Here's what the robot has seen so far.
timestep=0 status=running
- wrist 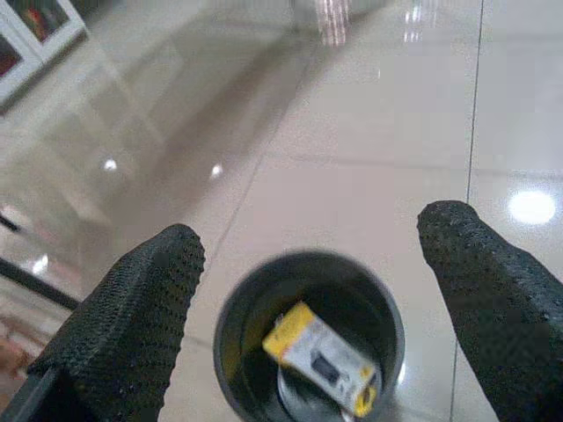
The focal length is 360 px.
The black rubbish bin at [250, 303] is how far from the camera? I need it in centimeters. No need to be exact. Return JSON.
{"answer_cm": 57}
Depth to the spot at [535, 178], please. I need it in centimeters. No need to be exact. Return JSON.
{"answer_cm": 82}
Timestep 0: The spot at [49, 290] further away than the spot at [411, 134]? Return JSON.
{"answer": false}
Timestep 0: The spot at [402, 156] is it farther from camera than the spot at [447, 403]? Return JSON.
{"answer": true}
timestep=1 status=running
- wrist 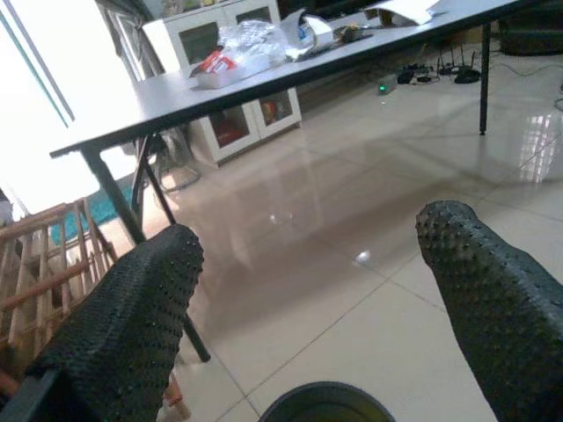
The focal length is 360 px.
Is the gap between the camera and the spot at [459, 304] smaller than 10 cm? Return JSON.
{"answer": true}
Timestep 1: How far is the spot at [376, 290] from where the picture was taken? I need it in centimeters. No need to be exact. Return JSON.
{"answer_cm": 107}
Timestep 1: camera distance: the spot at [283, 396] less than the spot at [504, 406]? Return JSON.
{"answer": false}
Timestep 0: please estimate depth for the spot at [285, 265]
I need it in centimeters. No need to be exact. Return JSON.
{"answer_cm": 56}
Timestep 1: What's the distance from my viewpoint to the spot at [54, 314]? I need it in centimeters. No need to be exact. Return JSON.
{"answer_cm": 64}
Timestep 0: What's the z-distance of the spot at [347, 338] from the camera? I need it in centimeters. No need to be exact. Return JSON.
{"answer_cm": 65}
